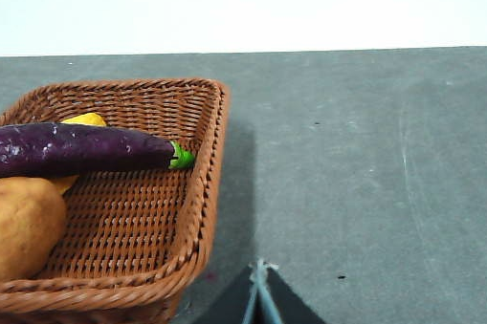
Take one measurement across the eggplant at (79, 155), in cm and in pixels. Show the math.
True size: about 3.5 cm
Edges: (78, 125), (80, 173)
Size in pixels = sqrt((80 - 78)^2 + (173 - 125)^2) = 48 px
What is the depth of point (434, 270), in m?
0.293
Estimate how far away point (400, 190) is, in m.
0.371
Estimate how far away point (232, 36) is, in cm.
69.3
